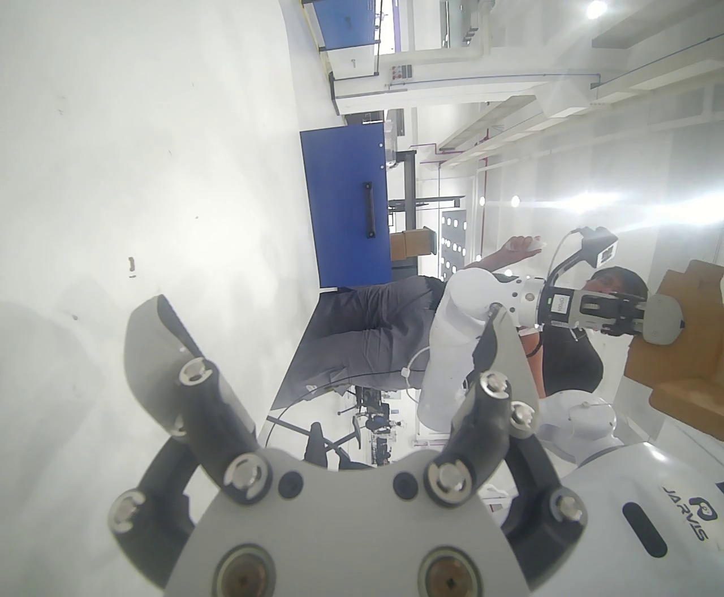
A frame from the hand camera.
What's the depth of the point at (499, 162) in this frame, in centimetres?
The depth is 625.3 centimetres.
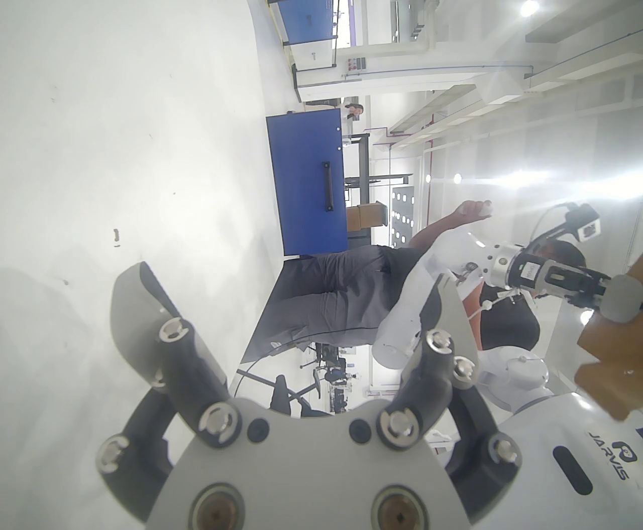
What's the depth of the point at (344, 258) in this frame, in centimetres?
The depth is 107.6 centimetres.
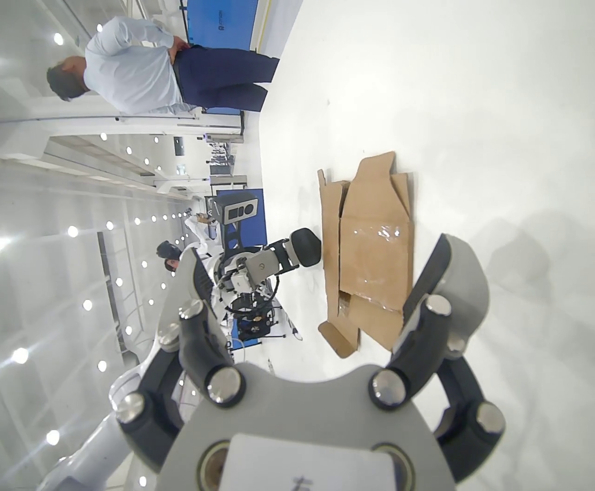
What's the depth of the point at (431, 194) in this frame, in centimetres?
The depth is 15.6 centimetres.
